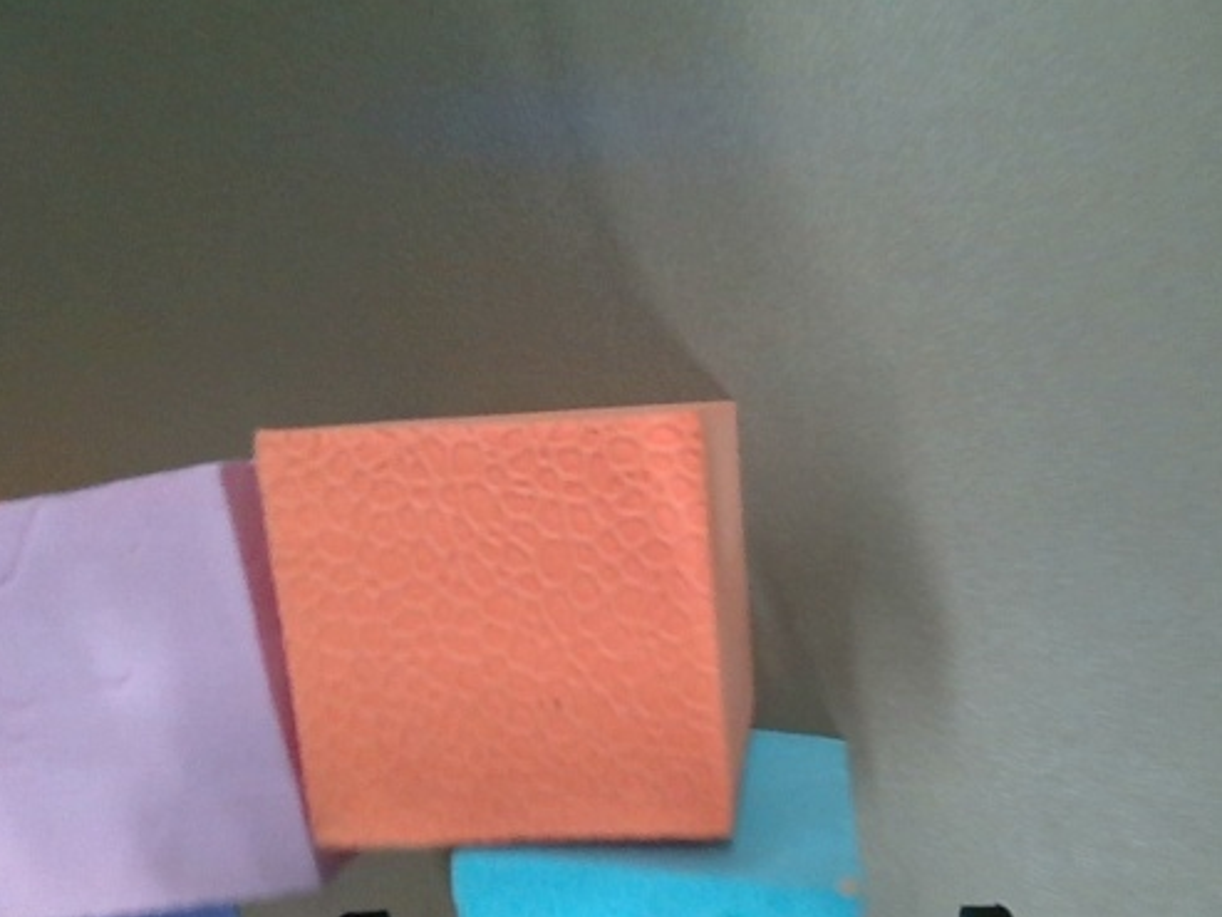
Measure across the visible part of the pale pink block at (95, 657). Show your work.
Real size ≈ 6.3 cm
Edge pixels: (71, 495), (135, 916)
Size in pixels = sqrt((135 - 71)^2 + (916 - 495)^2) = 426 px
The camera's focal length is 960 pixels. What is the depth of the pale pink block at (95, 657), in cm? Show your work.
Depth = focal length * real size / size in pixels = 960 * 6.3 / 426 = 14.2 cm
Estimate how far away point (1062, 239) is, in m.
0.176
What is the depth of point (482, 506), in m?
0.127
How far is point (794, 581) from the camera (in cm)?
19.0
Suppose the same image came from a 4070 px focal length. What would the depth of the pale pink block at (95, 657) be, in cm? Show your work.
Depth = focal length * real size / size in pixels = 4070 * 6.3 / 426 = 60.2 cm
